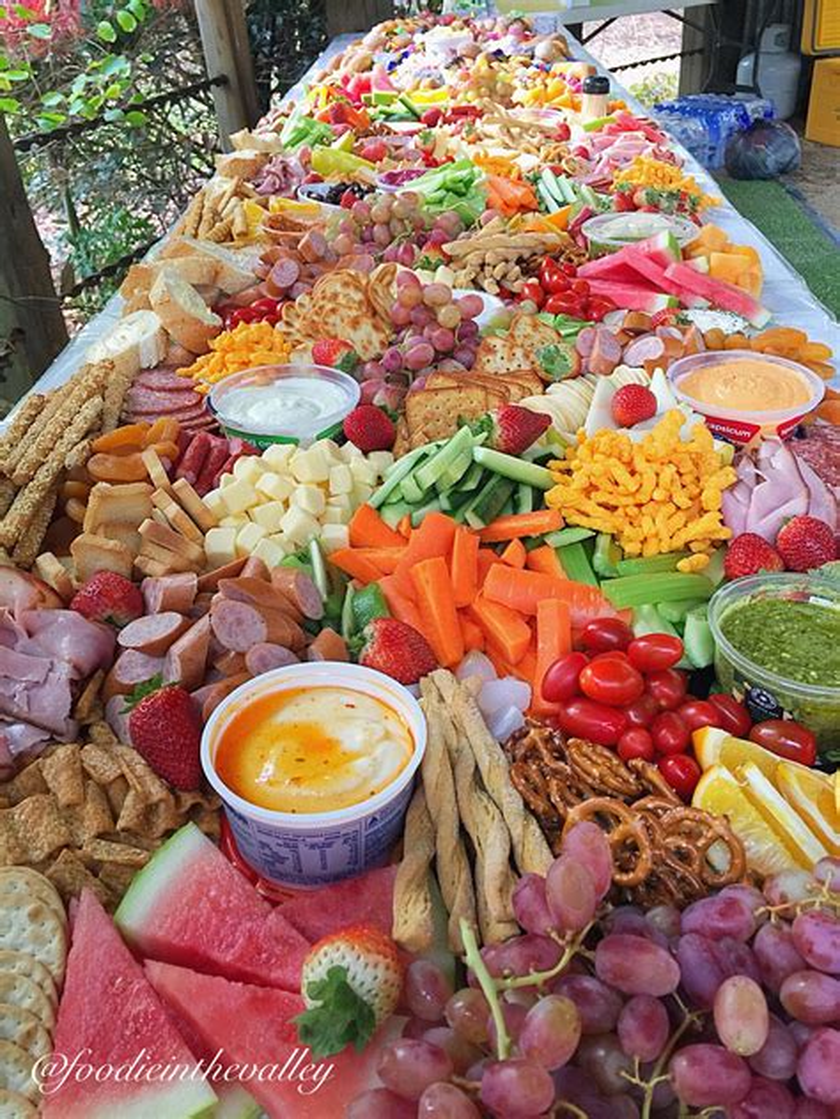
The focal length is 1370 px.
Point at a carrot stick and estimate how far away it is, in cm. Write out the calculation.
Pixel: (438, 609)
Edge pixels: (426, 560), (452, 666)
Span in the image = √((452 - 426)² + (666 - 560)²) = 109 px
Real span ≈ 5.8 cm
Depth = focal length · real span / span in the image = 1370 · 5.8 / 109 = 72.9 cm
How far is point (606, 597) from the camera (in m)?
0.751
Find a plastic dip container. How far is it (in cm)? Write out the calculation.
Pixel: (326, 829)
Edge pixels: (302, 887), (335, 664)
Span in the image = √((335 - 302)² + (887 - 664)²) = 225 px
Real span ≈ 9.9 cm
Depth = focal length · real span / span in the image = 1370 · 9.9 / 225 = 60.3 cm
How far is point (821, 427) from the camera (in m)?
0.916
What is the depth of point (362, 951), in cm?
51.1
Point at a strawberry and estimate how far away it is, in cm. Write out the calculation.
Pixel: (348, 988)
Edge pixels: (316, 1056), (376, 928)
Span in the image = √((376 - 316)² + (1056 - 928)²) = 141 px
Real span ≈ 5.2 cm
Depth = focal length · real span / span in the image = 1370 · 5.2 / 141 = 50.5 cm
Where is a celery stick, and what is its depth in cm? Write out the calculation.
Pixel: (656, 588)
Edge pixels: (605, 592), (711, 585)
Span in the image = √((711 - 605)² + (592 - 585)²) = 106 px
Real span ≈ 5.8 cm
Depth = focal length · real span / span in the image = 1370 · 5.8 / 106 = 75.0 cm
